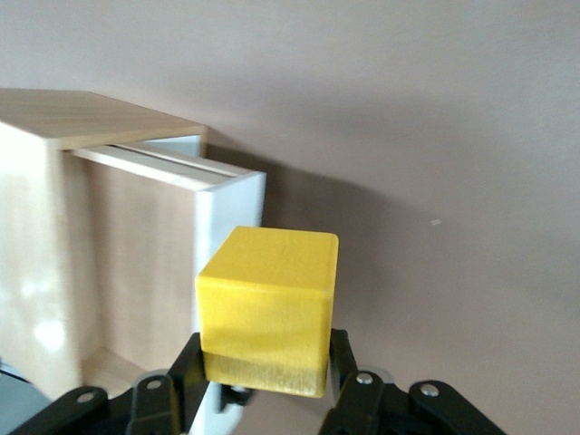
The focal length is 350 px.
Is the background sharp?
No, it's slightly blurry
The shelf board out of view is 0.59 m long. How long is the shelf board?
The shelf board is 0.59 m long.
Out of the block located at (268, 309) and the point at (289, 415), which one is the farther away?
The point at (289, 415)
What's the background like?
A plain, pale wall or surface
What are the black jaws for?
Gripping and holding objects
